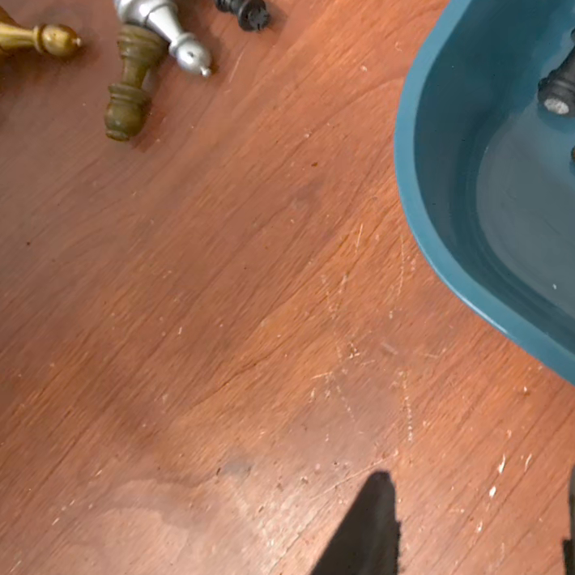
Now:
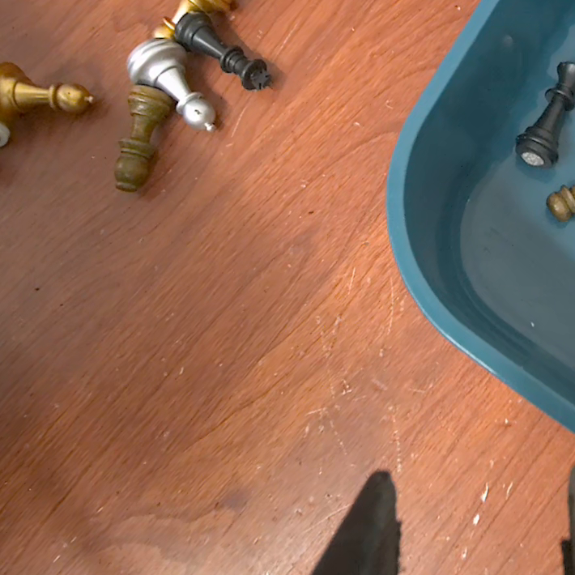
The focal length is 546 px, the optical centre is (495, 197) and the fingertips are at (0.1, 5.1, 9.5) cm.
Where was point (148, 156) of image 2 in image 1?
[140, 102]
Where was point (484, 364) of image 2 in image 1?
[502, 328]
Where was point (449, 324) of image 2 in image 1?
[464, 285]
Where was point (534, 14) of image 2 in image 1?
out of view
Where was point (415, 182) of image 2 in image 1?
[425, 130]
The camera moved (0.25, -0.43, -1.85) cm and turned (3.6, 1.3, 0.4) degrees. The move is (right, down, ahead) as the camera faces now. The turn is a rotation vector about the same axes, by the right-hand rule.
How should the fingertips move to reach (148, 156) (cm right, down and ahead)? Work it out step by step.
Match in image 1: (140, 102)
Lens distortion: small
Corrected for the turn = (140, 102) rotated by (-3.6, -1.3, -0.4) degrees = (125, 138)
Parallax in x = 125 - 148 = -23 px
Pixels from centre = 125 - 495 = -370 px
Depth = (focal length · move right - pixels from centre · move ahead) / parallax = (546 · 0.25 - (-370) · (-1.85)) / (-23) = (136.5 - 684.5) / (-23) = -548 / (-23) = 23.8 cm
Right of the camera = (x - centre x) · depth / focal length = (148 - 495) · 23.8 / 546 = -15.1 cm
Down from the camera = (y - centre y) · depth / focal length = (156 - 197) · 23.8 / 546 = -1.8 cm
Offset = (right, down, depth) - fingertips = (-15.1, -1.8, 23.8) - (0.1, 5.1, 9.5) = (-15.2, -6.9, 14.3) cm
Would closing now pinch that exact spot? no
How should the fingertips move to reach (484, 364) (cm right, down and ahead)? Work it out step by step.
Match in image 1: (502, 328)
Lens distortion: small
Corrected for the turn = (502, 328) rotated by (-3.6, -1.3, -0.4) degrees = (491, 365)
Parallax in x = 491 - 484 = 7 px, too small to triangulate
Depth ≈ 14.5 cm
Right of the camera ≈ -0.3 cm
Down from the camera ≈ 4.1 cm
Offset = (right, down, depth) - fingertips = (-0.3, 4.1, 14.5) - (0.1, 5.1, 9.5) = (-0.4, -1.0, 5.0) cm
Would closing now pinch that exact spot? no
